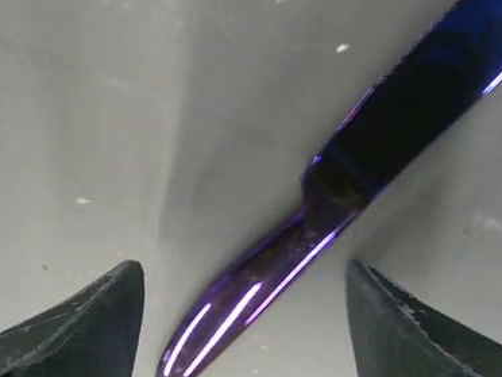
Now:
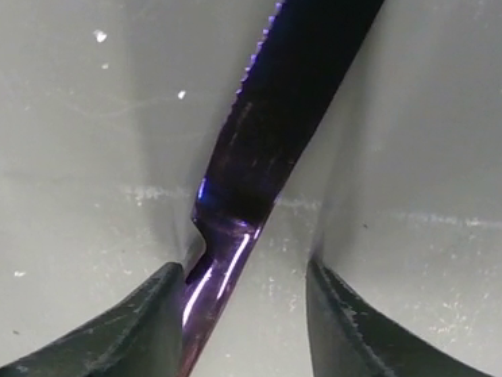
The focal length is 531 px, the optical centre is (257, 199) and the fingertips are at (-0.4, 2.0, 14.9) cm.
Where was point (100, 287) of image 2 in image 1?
[163, 235]
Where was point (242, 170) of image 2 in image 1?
[370, 141]
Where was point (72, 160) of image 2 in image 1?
[200, 87]
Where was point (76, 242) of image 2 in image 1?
[161, 178]
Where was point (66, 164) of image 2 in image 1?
[192, 90]
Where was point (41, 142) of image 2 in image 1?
[176, 61]
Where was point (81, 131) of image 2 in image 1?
[224, 60]
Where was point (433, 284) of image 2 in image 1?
out of view
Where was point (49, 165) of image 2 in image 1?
[173, 87]
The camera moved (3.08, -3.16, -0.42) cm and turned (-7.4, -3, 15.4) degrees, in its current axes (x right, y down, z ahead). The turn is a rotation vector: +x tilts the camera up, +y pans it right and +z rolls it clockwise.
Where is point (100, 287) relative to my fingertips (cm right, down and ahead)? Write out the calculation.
In image 1: (163, 235)
Lens distortion: small
Without the rotation = (163, 235) rotated by (7.4, 3, -15.4) degrees = (195, 187)
Shift in y = 187 - 287 = -100 px
Pixels from centre = 187 - 199 = -12 px
Depth = (focal length * move down - pixels from centre * move ahead) / shift = (531 * (-3.16) - (-12) * (-0.42)) / (-100) = (-1677.96 - 5.04) / (-100) = -1683 / (-100) = 16.8 cm
Right of the camera = (x - centre x) * depth / focal length = (100 - 257) * 16.8 / 531 = -5.0 cm
Down from the camera = (y - centre y) * depth / focal length = (287 - 199) * 16.8 / 531 = 2.8 cm
Offset = (right, down, depth) - fingertips = (-5.0, 2.8, 16.8) - (-0.4, 2.0, 14.9) = (-4.6, 0.8, 1.9) cm
Between the fingers? no
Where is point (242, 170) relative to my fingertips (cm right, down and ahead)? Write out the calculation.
In image 1: (370, 141)
Lens distortion: small
Without the rotation = (370, 141) rotated by (7.4, 3, -15.4) degrees = (373, 37)
Shift in y = 37 - 170 = -133 px
Pixels from centre = 37 - 199 = -162 px
Depth = (focal length * move down - pixels from centre * move ahead) / shift = (531 * (-3.16) - (-162) * (-0.42)) / (-133) = (-1677.96 - 68.04) / (-133) = -1746 / (-133) = 13.1 cm
Right of the camera = (x - centre x) * depth / focal length = (242 - 257) * 13.1 / 531 = -0.4 cm
Down from the camera = (y - centre y) * depth / focal length = (170 - 199) * 13.1 / 531 = -0.7 cm
Offset = (right, down, depth) - fingertips = (-0.4, -0.7, 13.1) - (-0.4, 2.0, 14.9) = (0.0, -2.7, -1.8) cm
Between the fingers? no
